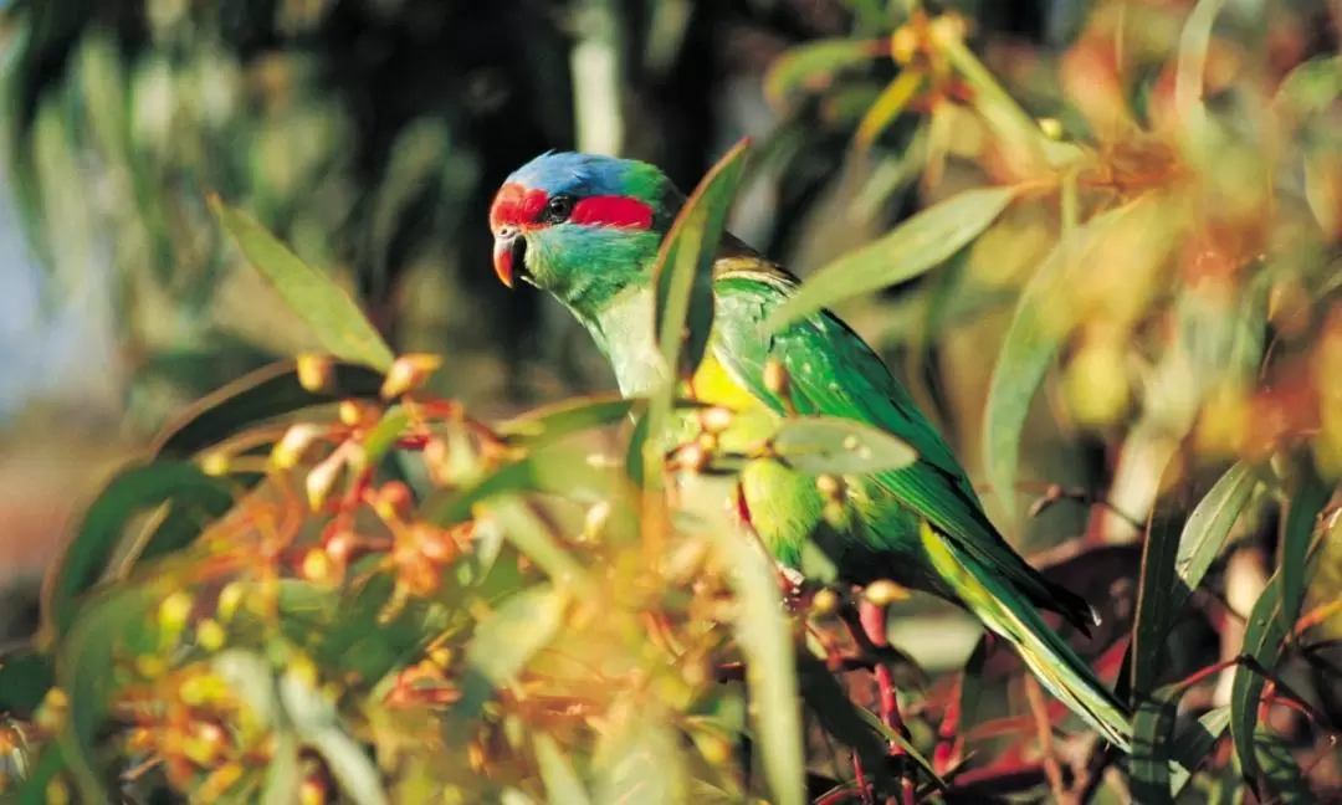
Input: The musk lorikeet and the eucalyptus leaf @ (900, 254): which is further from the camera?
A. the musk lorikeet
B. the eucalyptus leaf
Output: A
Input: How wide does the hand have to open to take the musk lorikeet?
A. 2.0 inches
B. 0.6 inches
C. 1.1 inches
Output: A
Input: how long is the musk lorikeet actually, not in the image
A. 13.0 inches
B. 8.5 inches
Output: B
